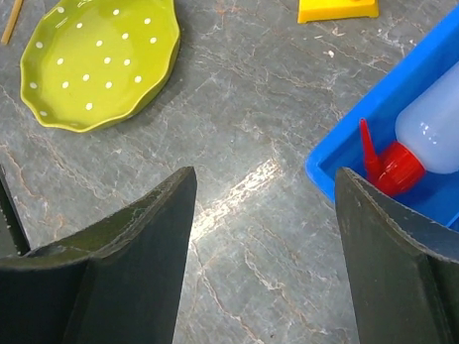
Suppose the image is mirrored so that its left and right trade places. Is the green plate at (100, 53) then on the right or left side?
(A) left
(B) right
B
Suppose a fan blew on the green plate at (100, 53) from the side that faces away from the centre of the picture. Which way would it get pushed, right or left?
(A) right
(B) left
A
